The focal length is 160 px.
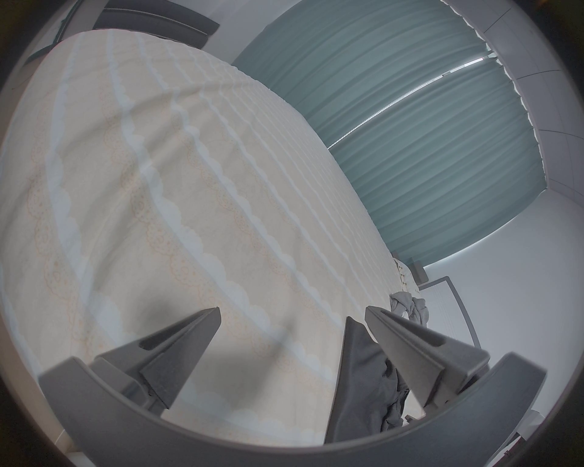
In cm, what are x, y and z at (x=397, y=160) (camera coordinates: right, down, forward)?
(98.6, -68.1, 121.1)

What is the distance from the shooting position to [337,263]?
29.3 centimetres

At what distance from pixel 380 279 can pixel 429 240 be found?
4.726 feet

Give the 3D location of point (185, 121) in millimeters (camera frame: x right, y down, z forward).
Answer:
(-130, -139, 146)

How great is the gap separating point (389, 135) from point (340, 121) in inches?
18.32

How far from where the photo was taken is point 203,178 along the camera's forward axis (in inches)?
5.70

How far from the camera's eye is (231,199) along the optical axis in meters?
0.164

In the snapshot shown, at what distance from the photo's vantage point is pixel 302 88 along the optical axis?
3.993 ft

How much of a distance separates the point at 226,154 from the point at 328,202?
312 mm

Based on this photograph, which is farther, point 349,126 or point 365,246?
point 349,126

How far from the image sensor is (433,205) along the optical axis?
122.8cm

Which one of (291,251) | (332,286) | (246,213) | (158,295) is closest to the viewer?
(158,295)

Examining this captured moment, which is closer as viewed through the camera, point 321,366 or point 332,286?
point 321,366

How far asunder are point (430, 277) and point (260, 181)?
1952 millimetres

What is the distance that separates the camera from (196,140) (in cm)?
15.3

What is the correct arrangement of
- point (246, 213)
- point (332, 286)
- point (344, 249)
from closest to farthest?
point (246, 213) < point (332, 286) < point (344, 249)

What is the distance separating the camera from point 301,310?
168 mm

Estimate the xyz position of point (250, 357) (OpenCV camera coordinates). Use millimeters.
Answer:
(-31, 95, 101)

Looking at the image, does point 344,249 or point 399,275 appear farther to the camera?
point 399,275

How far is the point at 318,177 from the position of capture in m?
0.467

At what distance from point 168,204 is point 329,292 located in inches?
9.05

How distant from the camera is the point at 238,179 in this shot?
186 mm

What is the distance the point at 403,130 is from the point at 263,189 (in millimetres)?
1603
